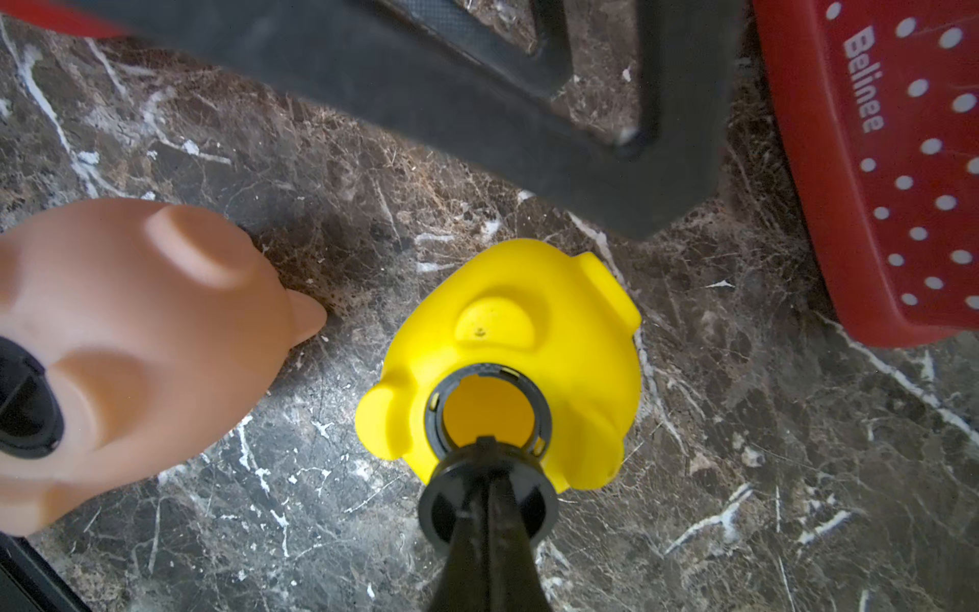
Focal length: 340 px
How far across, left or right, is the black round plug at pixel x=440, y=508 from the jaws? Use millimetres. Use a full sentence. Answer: Lining my fingers up with the black round plug at pixel x=440, y=508 takes a sideways move of 13 millimetres left.
